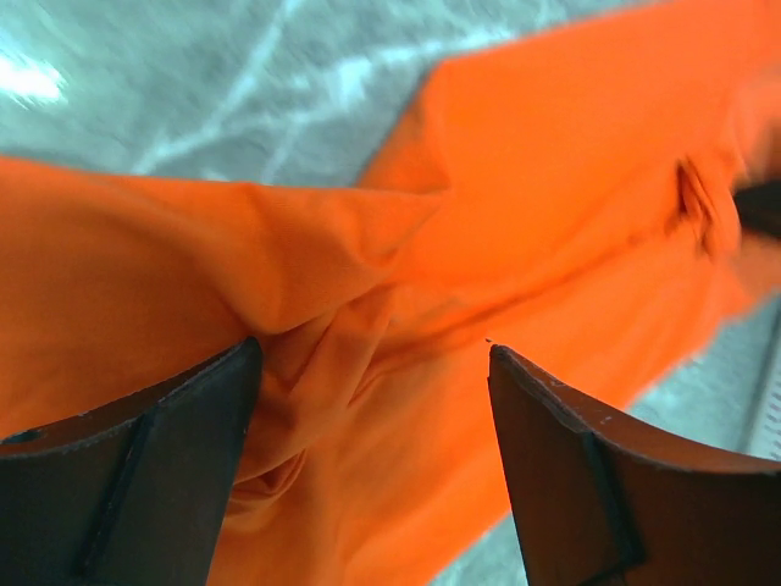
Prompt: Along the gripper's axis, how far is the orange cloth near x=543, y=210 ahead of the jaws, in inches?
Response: Approx. 3.4 inches.

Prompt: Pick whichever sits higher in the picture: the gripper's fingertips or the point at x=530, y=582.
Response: The gripper's fingertips.

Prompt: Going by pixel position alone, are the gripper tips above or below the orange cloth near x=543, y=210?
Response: Below.

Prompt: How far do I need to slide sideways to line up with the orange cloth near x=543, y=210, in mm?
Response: Right by 75 millimeters.

